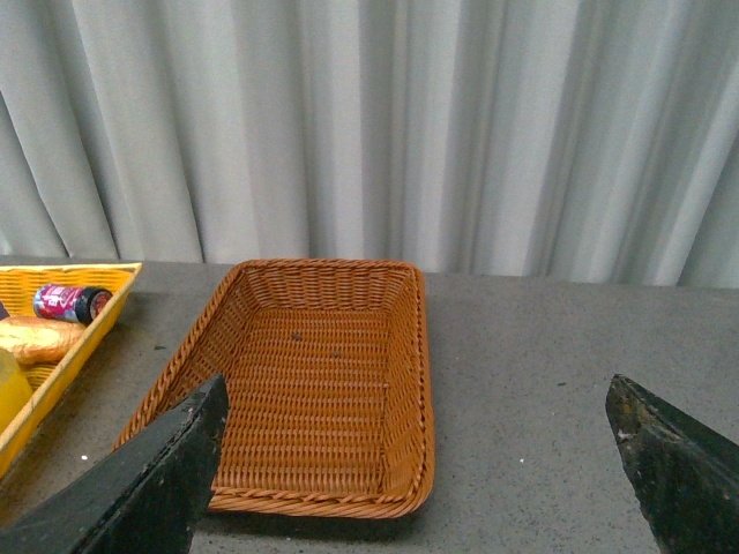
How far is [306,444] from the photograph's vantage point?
1.358 ft

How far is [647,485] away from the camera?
0.284 ft

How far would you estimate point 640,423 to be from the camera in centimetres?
8.8

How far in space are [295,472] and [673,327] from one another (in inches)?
20.37

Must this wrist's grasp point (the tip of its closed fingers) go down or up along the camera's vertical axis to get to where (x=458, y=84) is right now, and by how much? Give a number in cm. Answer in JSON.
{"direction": "up", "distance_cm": 27.8}

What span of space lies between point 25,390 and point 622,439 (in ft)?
1.679

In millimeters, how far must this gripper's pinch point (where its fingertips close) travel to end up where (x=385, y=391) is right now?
382

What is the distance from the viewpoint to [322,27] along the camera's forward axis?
572 millimetres

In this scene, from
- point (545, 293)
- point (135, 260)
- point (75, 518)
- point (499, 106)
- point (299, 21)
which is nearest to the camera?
point (75, 518)

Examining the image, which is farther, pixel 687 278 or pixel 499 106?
pixel 687 278

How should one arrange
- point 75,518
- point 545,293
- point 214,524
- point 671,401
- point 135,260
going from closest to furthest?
point 75,518 → point 214,524 → point 671,401 → point 545,293 → point 135,260

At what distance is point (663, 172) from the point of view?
2.114ft

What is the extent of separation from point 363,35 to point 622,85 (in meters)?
0.338

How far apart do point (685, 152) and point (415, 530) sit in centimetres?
60.1

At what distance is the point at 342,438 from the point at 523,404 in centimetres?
19.4

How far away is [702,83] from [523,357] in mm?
419

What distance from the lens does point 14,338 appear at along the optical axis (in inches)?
19.70

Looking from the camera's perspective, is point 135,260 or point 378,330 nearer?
point 378,330

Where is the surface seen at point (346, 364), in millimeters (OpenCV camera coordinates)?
(-26, 91, 510)

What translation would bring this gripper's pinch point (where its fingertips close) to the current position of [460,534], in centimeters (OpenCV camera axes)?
(6.2, 17.5, 25.6)

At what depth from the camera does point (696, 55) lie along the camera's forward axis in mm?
564

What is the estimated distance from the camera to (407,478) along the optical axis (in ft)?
1.118

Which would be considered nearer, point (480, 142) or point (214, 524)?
point (214, 524)

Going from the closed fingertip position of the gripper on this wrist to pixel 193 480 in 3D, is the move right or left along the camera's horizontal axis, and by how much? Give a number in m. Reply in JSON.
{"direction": "left", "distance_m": 0.040}

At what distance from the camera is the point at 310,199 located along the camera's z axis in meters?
0.704

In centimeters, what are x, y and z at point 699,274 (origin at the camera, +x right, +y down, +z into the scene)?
(50.1, -1.2, 69.4)

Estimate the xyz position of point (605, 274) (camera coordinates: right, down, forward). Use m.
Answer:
(0.361, -0.013, 0.702)
